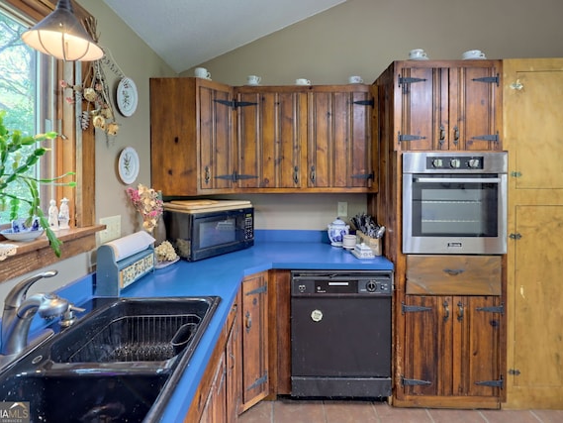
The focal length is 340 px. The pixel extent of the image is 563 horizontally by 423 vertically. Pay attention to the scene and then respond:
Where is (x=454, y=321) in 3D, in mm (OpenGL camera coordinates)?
(1057, -670, -2069)

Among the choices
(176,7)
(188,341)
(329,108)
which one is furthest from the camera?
(329,108)

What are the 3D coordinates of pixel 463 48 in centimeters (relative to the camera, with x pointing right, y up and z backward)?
(140, 126, -261)

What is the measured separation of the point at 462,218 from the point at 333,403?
142 centimetres

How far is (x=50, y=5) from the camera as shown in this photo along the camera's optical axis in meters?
1.30

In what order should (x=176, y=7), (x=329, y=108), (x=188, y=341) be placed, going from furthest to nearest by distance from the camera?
(x=329, y=108)
(x=176, y=7)
(x=188, y=341)

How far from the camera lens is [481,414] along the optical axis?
6.80 ft

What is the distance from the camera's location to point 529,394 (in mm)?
2079

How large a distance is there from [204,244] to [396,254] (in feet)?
3.93

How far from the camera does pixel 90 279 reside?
4.84 feet

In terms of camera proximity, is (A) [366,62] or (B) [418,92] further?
(A) [366,62]

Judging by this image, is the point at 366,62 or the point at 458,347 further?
the point at 366,62

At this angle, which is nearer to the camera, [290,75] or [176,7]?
[176,7]

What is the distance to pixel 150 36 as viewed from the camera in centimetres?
206

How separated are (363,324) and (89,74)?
1.96 meters

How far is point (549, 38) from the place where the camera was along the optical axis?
2.57 m

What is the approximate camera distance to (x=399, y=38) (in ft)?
8.65

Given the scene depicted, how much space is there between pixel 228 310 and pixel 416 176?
138cm

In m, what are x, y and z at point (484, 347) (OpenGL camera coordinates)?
(1.24, -0.83, -2.07)

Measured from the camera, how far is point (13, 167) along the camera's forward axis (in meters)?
1.05

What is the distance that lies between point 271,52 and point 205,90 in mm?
790

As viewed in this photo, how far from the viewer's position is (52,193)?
141cm

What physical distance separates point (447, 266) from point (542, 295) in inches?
24.1
